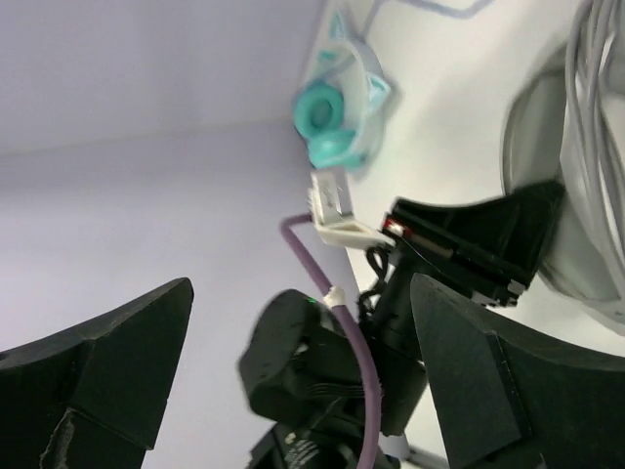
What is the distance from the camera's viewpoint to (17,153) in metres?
0.722

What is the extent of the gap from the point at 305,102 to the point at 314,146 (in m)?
0.079

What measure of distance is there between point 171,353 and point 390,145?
440 mm

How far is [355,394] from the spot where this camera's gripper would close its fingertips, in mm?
107

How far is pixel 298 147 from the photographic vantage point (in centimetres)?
86.5

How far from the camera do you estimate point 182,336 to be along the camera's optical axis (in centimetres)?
13.9

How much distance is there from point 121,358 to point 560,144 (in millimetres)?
299

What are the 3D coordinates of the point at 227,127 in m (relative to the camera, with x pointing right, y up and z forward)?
(-0.190, 0.239, 0.840)

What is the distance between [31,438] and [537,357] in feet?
0.303

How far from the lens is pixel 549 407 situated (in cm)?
6.3

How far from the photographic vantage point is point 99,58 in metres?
0.582

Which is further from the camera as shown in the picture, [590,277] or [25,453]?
[590,277]

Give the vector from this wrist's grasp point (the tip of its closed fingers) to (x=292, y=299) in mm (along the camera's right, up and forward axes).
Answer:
(-8, -17, 77)

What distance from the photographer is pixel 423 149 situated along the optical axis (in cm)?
44.4

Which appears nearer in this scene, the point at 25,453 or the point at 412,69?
the point at 25,453

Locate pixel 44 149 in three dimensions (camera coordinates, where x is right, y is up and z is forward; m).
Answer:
(-0.517, 0.169, 0.731)

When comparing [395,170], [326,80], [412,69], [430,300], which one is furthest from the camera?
[326,80]

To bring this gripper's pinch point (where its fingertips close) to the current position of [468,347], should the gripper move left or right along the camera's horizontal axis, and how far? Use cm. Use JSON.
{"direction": "right", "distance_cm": 4.4}

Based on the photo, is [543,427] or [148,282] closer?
[543,427]

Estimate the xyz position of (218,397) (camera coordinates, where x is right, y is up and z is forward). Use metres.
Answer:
(-0.167, -0.277, 0.667)

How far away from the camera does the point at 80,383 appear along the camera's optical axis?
0.080 meters

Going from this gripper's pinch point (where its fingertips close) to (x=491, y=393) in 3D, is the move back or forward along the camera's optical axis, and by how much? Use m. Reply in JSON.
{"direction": "back", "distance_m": 0.065}

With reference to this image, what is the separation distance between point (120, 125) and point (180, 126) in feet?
0.365

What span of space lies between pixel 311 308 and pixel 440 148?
0.280 metres

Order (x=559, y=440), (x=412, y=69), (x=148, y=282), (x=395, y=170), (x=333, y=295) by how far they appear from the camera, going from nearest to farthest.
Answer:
(x=559, y=440), (x=333, y=295), (x=412, y=69), (x=395, y=170), (x=148, y=282)

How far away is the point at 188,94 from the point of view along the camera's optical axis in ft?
2.337

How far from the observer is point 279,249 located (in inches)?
30.64
